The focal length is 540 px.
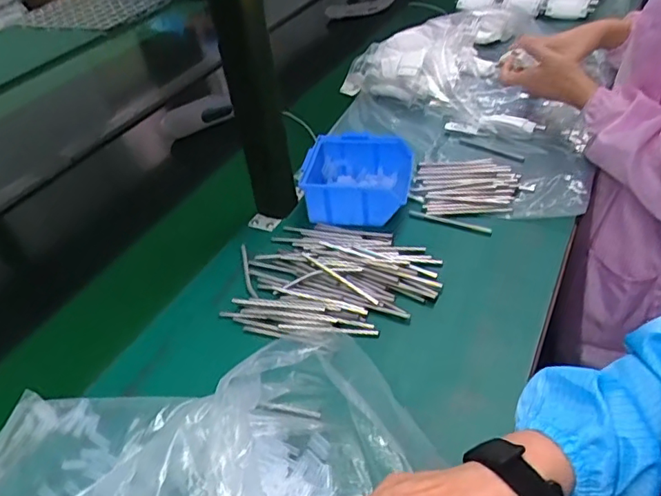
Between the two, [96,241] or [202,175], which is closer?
[202,175]

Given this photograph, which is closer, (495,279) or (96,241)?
(495,279)

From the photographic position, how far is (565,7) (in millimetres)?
1215

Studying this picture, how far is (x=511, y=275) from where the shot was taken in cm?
61.1

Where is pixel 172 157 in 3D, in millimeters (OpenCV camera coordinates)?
(-303, -174, 1025)

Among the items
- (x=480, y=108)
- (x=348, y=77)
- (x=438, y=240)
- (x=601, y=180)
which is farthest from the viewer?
(x=348, y=77)

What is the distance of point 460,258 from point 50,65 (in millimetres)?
1521

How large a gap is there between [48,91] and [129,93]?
241 mm

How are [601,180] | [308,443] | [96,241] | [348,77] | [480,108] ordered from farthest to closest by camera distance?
[96,241] → [348,77] → [480,108] → [601,180] → [308,443]

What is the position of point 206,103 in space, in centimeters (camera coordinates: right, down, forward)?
(-22.3, -25.9, 96.4)

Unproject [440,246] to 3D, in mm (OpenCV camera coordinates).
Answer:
(133, -2, 647)

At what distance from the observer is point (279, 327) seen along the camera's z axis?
1.871 ft

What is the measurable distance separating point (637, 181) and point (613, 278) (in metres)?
0.15

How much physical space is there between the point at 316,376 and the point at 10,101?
1.73 metres

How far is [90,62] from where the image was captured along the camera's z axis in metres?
1.59

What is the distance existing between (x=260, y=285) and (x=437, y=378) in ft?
0.77

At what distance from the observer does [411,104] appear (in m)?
0.89

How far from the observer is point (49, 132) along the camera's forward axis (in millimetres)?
1836

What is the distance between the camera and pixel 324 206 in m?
0.68

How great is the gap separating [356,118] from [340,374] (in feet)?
1.93

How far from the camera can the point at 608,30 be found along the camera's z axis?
35.82 inches

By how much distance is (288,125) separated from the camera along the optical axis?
939mm
